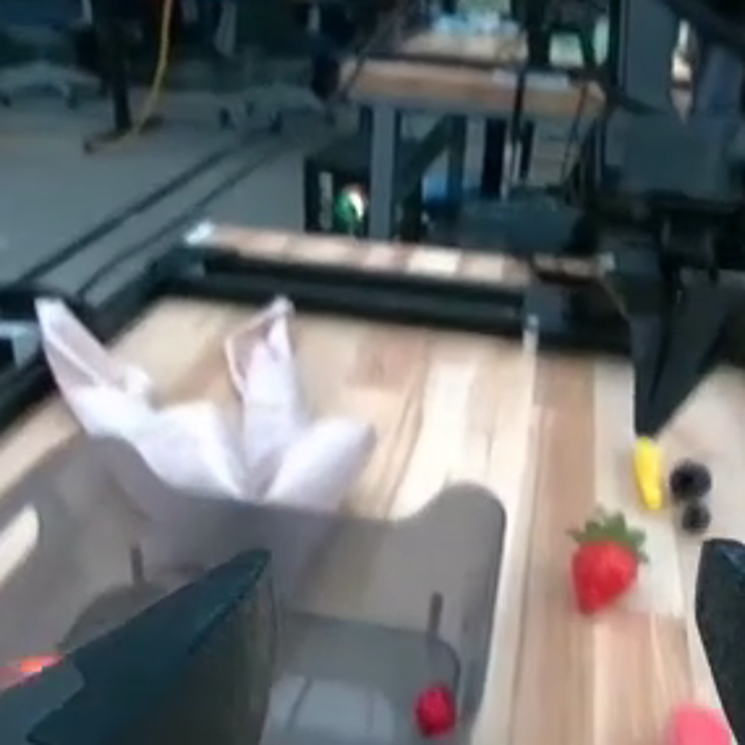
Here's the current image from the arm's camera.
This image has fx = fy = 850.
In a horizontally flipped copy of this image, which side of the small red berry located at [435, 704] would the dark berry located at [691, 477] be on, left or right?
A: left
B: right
A
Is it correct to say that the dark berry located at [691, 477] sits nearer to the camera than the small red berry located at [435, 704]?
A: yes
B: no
B
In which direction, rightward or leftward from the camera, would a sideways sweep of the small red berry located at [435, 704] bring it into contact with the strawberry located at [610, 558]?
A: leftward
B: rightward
B
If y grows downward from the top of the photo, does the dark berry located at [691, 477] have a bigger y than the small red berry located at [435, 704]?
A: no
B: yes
A
